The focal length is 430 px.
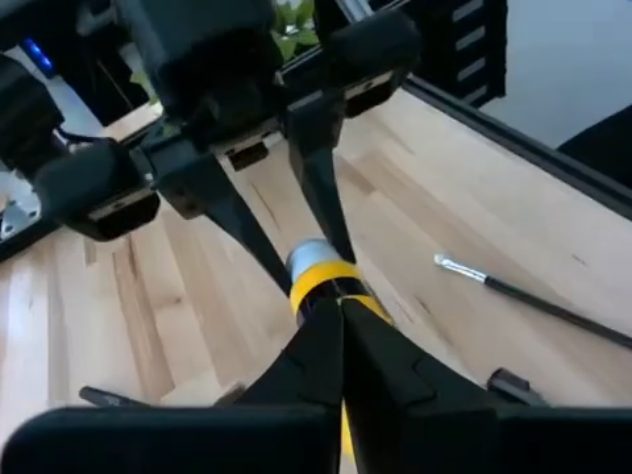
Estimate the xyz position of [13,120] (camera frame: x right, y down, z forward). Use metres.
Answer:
(-0.284, -0.109, 0.387)

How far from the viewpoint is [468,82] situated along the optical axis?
605 millimetres

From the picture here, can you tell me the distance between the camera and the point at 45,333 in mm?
369

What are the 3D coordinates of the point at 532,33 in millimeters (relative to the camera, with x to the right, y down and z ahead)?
(841, -791, 1680)

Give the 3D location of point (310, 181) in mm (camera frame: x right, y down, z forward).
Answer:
(-3, -26, 199)

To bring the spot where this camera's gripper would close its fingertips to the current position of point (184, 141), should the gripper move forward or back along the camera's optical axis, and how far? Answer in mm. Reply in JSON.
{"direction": "forward", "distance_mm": 80}

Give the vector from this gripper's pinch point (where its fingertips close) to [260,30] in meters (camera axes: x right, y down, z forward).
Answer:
(-0.028, -0.098, 0.052)

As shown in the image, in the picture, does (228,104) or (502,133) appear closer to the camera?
(228,104)

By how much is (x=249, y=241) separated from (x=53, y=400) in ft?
0.81

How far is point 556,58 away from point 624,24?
264 millimetres

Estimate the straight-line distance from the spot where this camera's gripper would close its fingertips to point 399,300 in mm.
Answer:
180

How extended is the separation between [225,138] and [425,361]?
15.9cm

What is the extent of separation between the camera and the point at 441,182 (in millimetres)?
336

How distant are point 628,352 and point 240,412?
25.4 cm

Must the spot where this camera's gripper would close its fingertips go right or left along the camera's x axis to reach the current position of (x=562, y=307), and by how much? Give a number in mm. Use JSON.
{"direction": "right", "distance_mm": 134}

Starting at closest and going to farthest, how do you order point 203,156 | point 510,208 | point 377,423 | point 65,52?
point 377,423 → point 203,156 → point 510,208 → point 65,52

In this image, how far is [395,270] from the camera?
0.30m

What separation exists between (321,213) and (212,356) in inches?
6.15

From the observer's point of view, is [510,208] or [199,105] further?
[510,208]

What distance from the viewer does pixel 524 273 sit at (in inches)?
10.48

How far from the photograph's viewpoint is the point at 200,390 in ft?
0.93

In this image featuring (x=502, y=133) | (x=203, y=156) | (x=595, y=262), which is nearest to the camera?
(x=203, y=156)

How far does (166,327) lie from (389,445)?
0.972ft

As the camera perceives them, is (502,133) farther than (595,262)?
Yes

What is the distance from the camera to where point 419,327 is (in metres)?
0.27

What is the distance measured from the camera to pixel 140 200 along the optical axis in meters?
0.21

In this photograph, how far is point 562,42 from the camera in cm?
159.0
